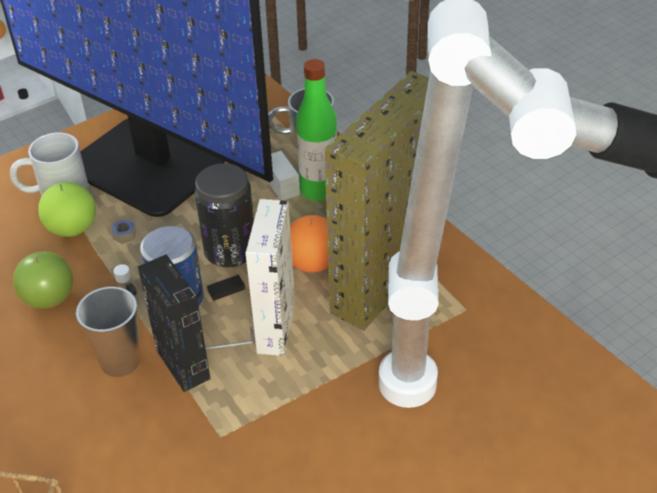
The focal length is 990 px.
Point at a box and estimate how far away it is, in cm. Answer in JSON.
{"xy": [271, 276], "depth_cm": 122.0}
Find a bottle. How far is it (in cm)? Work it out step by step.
Pixel: (314, 131)
Edge pixels: (296, 129), (336, 129)
Size in pixels = 336 - 296 = 40 px
True size ≈ 5.8 cm
Distance from the camera = focal length × true size / size in pixels = 990 × 5.8 / 40 = 143.6 cm
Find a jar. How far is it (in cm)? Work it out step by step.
Pixel: (224, 214)
Edge pixels: (219, 163), (231, 266)
Size in pixels = √((231 - 219)² + (266 - 163)²) = 104 px
True size ≈ 15.1 cm
Distance from the camera = focal length × true size / size in pixels = 990 × 15.1 / 104 = 143.7 cm
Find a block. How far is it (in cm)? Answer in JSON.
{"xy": [284, 177], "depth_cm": 152.5}
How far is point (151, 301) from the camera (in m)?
1.236
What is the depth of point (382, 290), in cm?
135.0
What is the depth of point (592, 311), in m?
2.342
